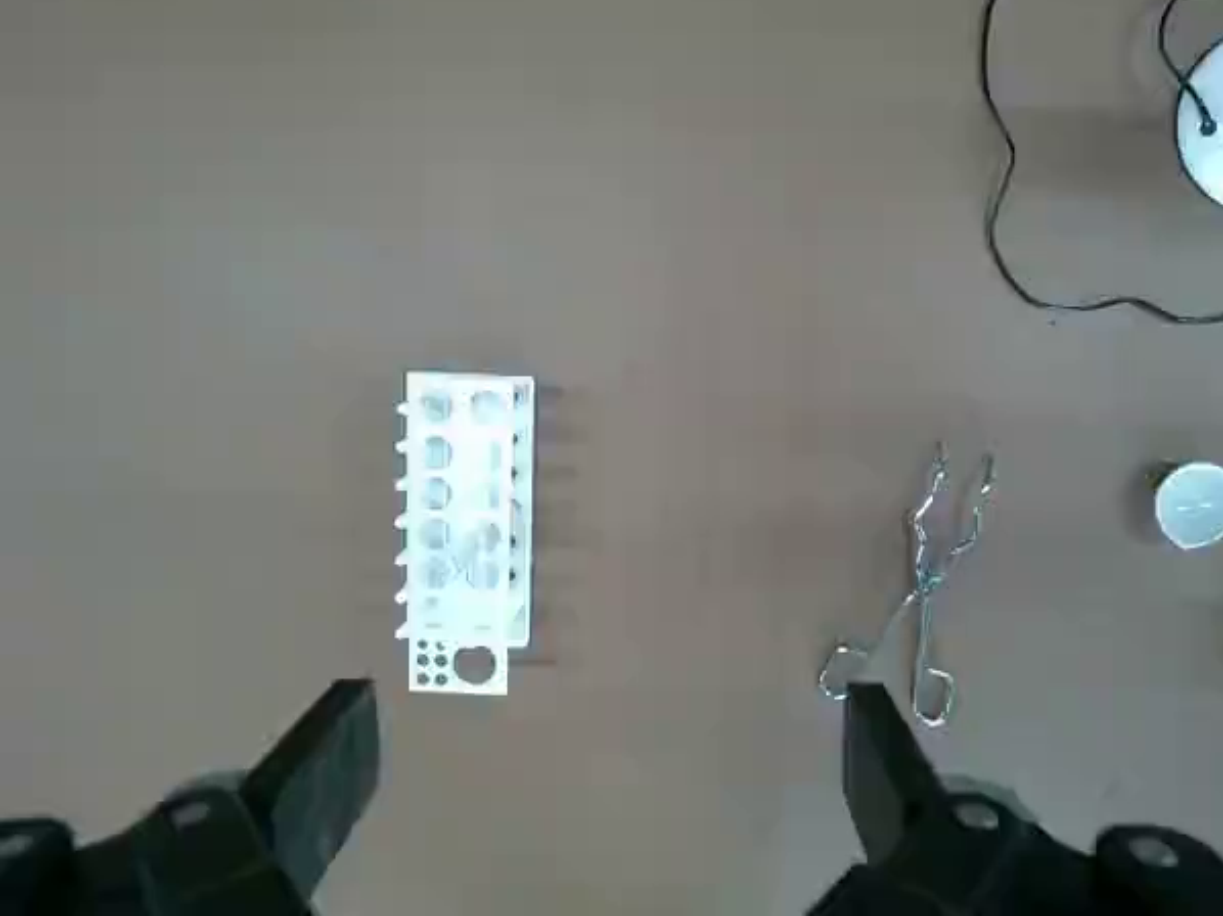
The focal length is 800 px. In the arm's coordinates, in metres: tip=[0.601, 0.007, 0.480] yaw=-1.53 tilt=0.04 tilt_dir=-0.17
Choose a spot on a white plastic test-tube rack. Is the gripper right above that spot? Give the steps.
White plastic test-tube rack: at (469, 536)
Going straight down, the gripper lands at: (652, 449)
Gap right in the image ~ -0.124 m
Gap up in the image ~ -0.051 m
Image right, in the arm's axes = (cos(yaw), sin(yaw)) = (cos(-1.53), sin(-1.53)) = (0.041, -0.999)
Image up, in the arm's axes = (-sin(yaw), cos(yaw)) = (0.999, 0.041)
Move = gap right * image right + gap up * image up = -0.124 * (0.041, -0.999) + (-0.051) * (0.999, 0.041) = (-0.056, 0.122) m
Goal = tip + move = (0.601, 0.007) + (-0.056, 0.122) = (0.545, 0.129) m
Length of the move = sqrt((-0.056)**2 + 0.122**2) = 0.134 m
Lined up (within 0.02 m)? 0.134 >= 0.02, so no
